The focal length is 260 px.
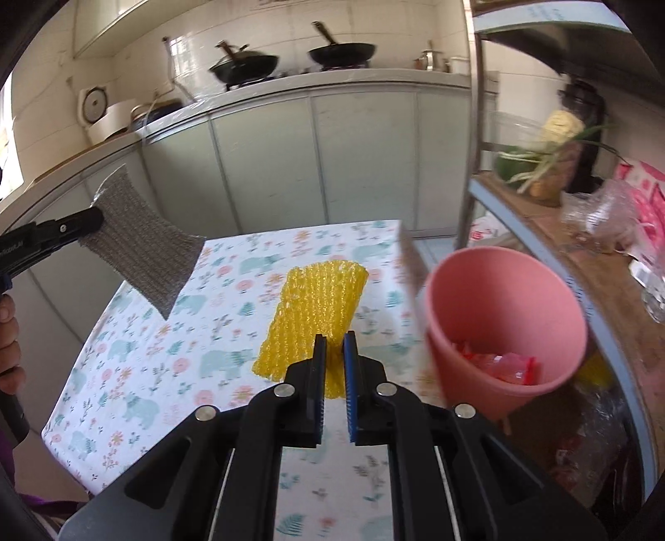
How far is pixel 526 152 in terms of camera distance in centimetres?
33.5

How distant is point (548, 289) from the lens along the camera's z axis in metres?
0.270

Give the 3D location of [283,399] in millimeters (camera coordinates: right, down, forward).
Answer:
(-16, 39, 73)

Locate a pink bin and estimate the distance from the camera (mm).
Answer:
(503, 333), 360 mm

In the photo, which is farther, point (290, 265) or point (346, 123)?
point (346, 123)

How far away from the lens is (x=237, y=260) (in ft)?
1.254

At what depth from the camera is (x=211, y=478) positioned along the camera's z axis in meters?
0.046

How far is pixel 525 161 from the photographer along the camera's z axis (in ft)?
1.126

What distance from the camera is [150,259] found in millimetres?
178

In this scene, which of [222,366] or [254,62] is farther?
[254,62]

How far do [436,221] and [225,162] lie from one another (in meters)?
0.959

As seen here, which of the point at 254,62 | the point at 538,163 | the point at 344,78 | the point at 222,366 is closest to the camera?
the point at 222,366

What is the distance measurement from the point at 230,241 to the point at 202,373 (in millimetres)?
244

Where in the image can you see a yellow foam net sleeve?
(316, 308)

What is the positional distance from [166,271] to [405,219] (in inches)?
41.56

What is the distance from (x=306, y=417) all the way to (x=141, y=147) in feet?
4.064

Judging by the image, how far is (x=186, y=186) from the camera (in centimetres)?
93.6

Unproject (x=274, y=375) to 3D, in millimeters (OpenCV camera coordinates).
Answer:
(-33, 55, 131)

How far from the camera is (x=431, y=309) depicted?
0.252 meters
